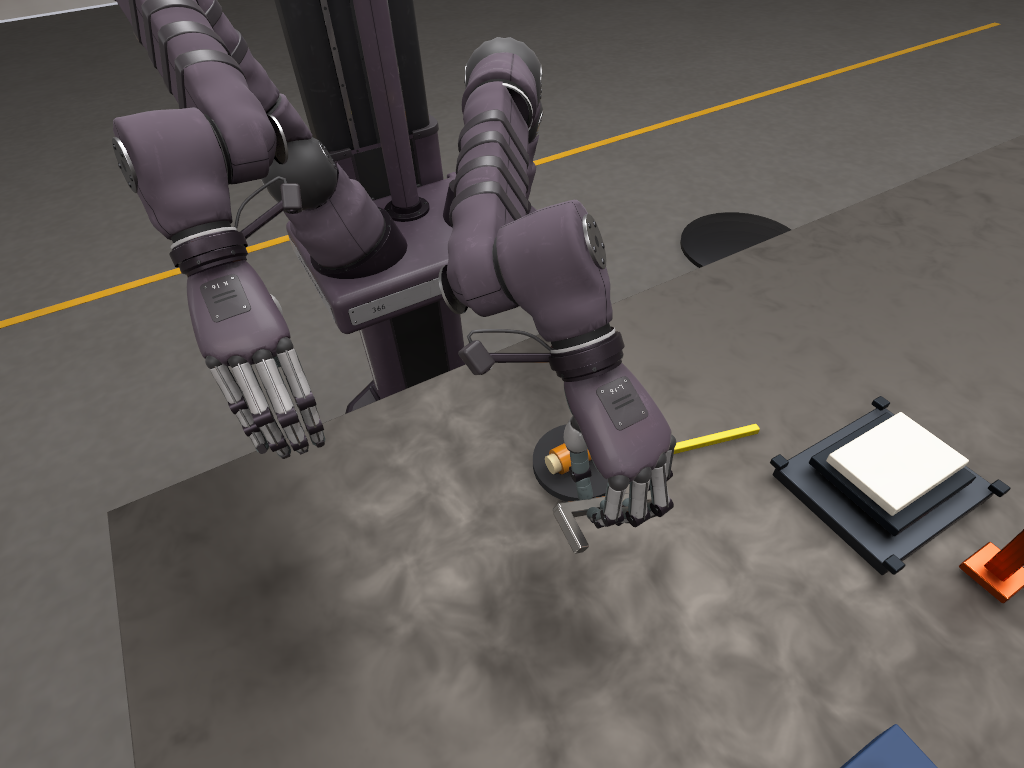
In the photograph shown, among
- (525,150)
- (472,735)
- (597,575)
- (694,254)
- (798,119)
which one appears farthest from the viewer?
(798,119)

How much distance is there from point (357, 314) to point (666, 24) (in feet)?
16.294

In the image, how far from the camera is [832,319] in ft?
3.171

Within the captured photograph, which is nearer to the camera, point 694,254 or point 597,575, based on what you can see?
point 597,575

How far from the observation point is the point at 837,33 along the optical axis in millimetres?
4543

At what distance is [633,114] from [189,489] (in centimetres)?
355.1

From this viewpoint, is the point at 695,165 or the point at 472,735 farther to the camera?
the point at 695,165

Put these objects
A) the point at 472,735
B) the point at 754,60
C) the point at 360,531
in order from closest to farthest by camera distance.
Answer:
the point at 472,735
the point at 360,531
the point at 754,60

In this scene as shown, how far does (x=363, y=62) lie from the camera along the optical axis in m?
1.063

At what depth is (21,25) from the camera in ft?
18.034

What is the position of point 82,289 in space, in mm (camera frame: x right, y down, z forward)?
(-1837, -404, 2558)

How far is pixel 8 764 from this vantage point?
1316 millimetres

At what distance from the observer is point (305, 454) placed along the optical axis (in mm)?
811

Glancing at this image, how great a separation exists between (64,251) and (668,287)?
2953mm

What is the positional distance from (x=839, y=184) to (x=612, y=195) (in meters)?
1.122

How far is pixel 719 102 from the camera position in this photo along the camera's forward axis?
12.174ft

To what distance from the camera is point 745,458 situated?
0.781 metres

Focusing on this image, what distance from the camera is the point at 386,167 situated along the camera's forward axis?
43.94 inches

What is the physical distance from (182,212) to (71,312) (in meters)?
2.462

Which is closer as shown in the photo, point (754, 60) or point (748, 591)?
point (748, 591)

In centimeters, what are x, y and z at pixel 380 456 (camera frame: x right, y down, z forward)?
(-17.7, 9.7, 80.4)

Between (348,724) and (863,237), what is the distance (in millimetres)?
1157

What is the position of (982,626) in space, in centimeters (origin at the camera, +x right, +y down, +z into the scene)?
(48.9, 25.2, 62.2)
